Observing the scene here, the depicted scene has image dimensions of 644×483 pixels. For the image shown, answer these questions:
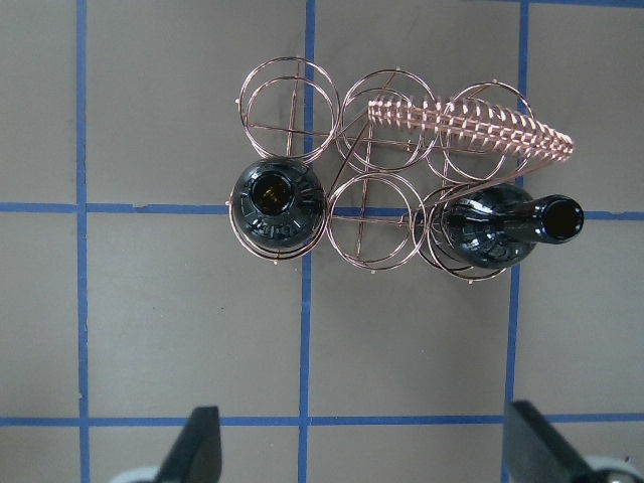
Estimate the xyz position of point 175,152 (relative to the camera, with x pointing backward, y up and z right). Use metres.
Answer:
(-0.505, 0.094, -0.165)

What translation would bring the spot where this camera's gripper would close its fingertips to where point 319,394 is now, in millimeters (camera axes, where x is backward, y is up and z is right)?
(-372, -119, -20)

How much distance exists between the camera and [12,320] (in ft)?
1.666

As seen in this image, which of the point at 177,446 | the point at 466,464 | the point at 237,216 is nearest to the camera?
the point at 177,446

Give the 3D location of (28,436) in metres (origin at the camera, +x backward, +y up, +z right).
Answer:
(-0.517, -0.222, -0.336)

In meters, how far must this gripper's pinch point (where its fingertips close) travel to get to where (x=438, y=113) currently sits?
0.123

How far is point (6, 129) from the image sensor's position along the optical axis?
494 millimetres

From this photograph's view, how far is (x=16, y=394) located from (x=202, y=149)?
0.343m

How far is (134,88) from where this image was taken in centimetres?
49.8

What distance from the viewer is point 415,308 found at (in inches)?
20.89

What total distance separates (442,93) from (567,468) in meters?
0.466

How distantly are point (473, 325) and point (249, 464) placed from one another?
11.94 inches

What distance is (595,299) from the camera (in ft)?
1.775

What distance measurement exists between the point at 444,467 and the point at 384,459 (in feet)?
0.235

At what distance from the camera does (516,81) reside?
0.519 meters

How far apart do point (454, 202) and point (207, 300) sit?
29.2 centimetres

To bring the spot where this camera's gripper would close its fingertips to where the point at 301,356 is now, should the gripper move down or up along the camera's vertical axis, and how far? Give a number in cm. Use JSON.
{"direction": "down", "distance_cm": 7.4}

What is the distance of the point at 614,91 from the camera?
52.6 centimetres

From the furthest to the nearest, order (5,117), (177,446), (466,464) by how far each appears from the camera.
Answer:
1. (466,464)
2. (5,117)
3. (177,446)

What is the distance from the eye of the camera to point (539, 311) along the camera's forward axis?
1.766 feet

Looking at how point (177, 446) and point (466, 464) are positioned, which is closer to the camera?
point (177, 446)

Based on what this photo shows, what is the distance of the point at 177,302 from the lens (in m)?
0.516

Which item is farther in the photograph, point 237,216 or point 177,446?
point 237,216

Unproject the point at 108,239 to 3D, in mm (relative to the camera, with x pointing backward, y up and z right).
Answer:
(-507, -2, -240)

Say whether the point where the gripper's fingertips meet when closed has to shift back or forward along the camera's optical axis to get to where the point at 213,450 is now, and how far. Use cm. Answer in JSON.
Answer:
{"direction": "back", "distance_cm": 2.4}

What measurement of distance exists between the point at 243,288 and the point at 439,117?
370 millimetres

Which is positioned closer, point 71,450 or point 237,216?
point 237,216
